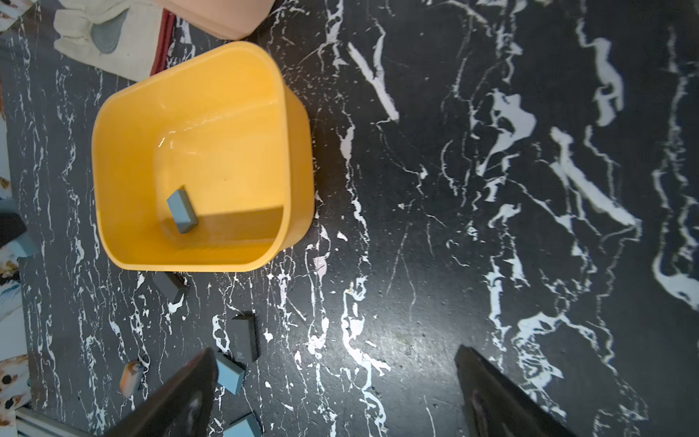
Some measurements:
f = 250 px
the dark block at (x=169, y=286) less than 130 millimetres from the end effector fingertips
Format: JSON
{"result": false}
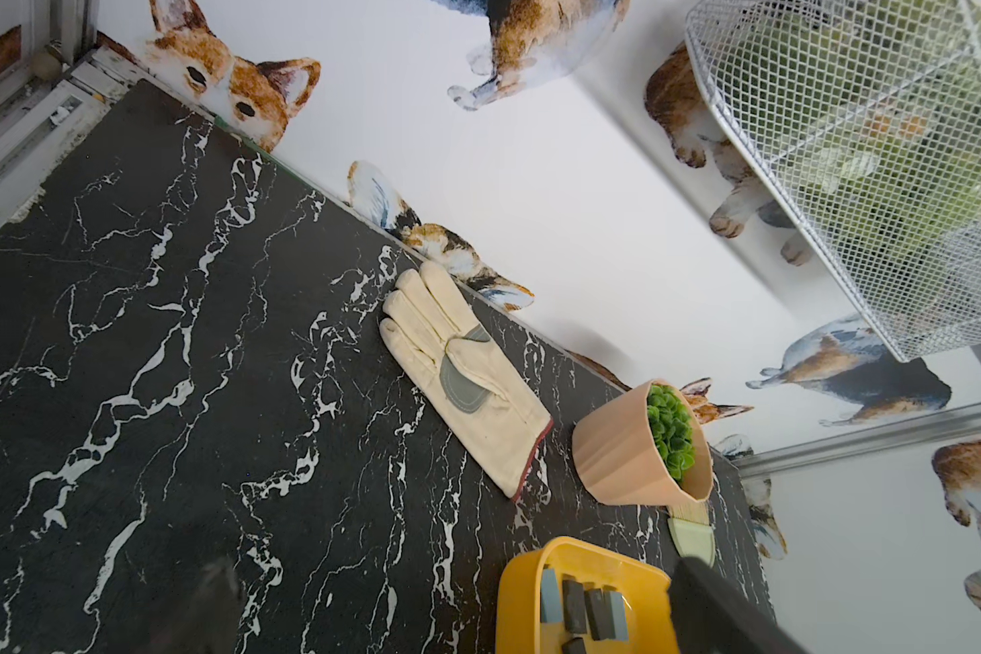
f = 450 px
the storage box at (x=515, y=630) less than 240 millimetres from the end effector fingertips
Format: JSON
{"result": false}
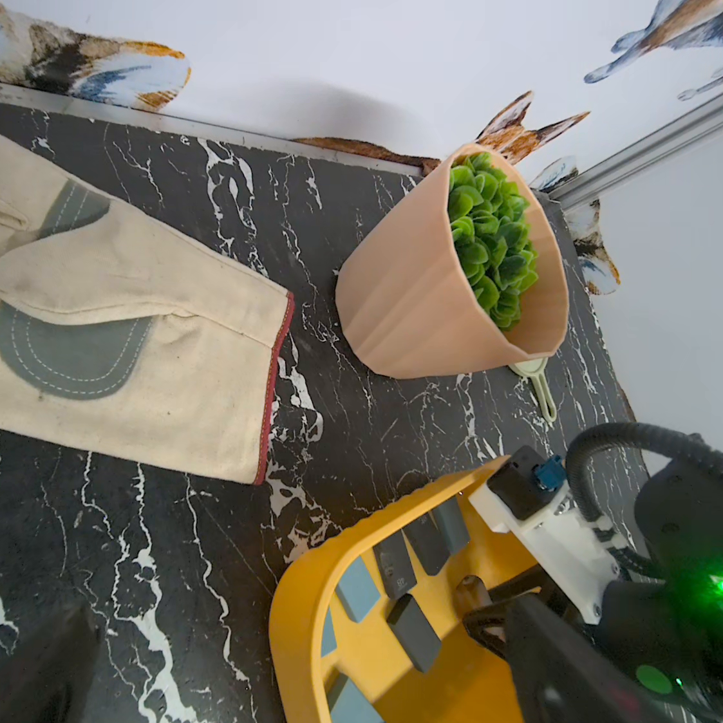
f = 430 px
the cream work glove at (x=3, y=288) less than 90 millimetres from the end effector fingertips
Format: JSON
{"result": false}
